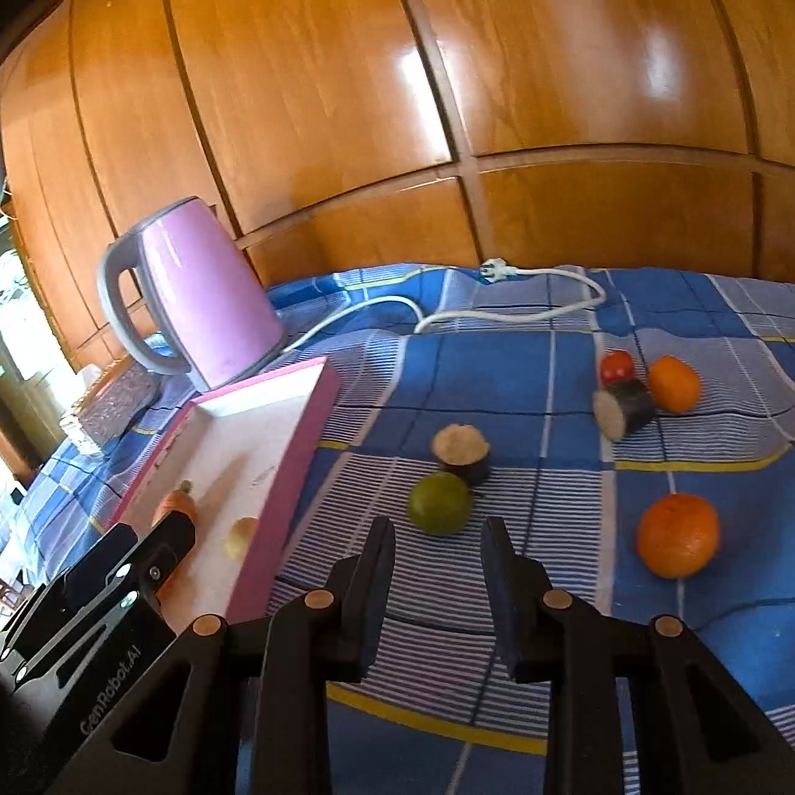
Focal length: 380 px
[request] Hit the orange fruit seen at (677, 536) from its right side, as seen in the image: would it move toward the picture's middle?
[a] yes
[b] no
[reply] a
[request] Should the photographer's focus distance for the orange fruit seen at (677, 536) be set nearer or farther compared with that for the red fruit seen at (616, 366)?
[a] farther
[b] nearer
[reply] b
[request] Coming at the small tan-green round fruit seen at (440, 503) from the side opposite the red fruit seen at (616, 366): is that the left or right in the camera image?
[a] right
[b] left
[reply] b
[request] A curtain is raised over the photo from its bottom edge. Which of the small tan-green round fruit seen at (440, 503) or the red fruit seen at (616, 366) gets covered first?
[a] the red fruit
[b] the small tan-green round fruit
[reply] b
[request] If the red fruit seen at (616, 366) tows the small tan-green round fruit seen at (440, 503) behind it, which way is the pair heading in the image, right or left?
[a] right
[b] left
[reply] a
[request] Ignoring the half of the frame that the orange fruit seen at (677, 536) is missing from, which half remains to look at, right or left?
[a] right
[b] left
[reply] a
